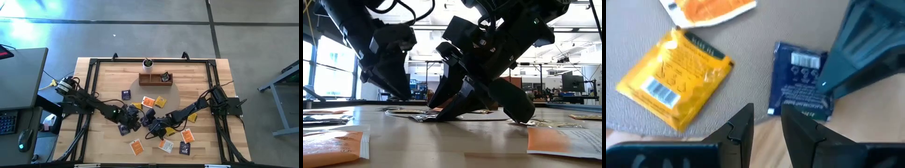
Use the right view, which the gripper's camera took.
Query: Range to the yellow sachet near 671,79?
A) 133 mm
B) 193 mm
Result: A
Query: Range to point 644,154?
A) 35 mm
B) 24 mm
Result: A
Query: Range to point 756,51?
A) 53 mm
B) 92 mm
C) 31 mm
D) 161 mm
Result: D
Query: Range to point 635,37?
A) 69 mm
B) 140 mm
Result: B
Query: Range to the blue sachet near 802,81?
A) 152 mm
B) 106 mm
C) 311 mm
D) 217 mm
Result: A
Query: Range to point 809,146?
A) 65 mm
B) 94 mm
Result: A
